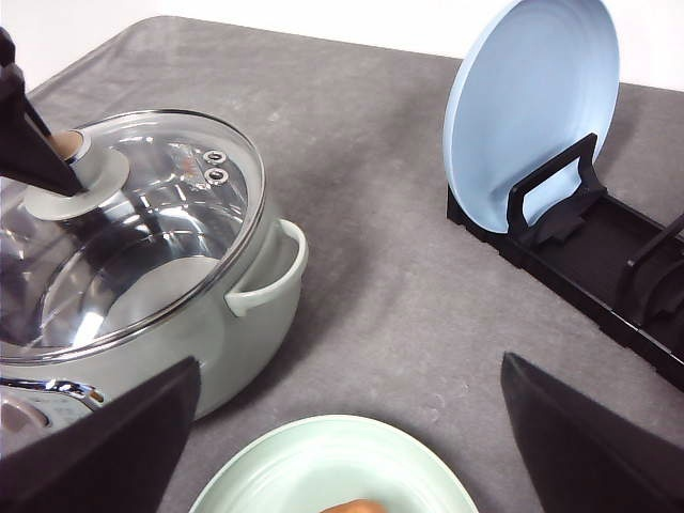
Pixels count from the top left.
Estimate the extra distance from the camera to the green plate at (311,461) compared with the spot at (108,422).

approximately 25 cm

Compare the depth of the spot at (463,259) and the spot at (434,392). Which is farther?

the spot at (463,259)

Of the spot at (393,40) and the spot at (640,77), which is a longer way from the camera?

the spot at (393,40)

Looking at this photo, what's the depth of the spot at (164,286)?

approximately 44 cm

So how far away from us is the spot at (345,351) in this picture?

approximately 41 cm

